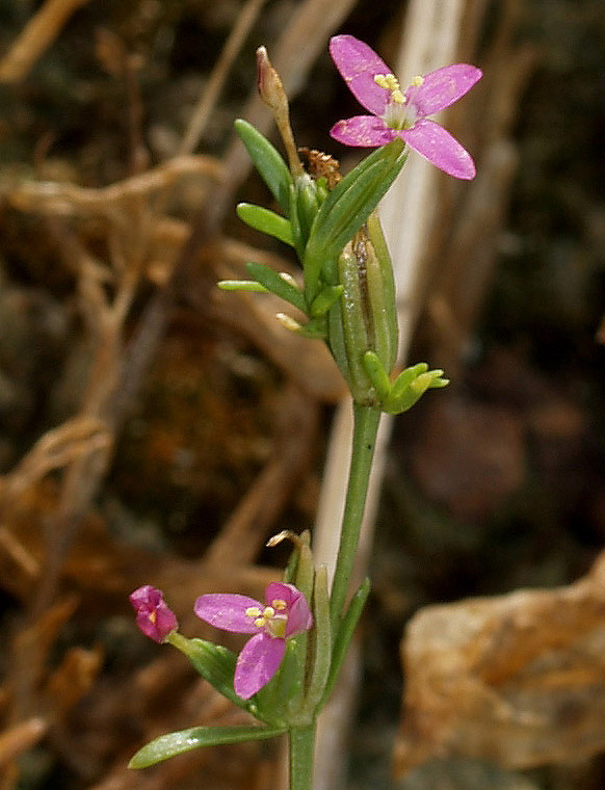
Measured from the camera, the green leaf at <199, 741> is 9cm away.
The depth of the green stem at <354, 503> is 9cm.
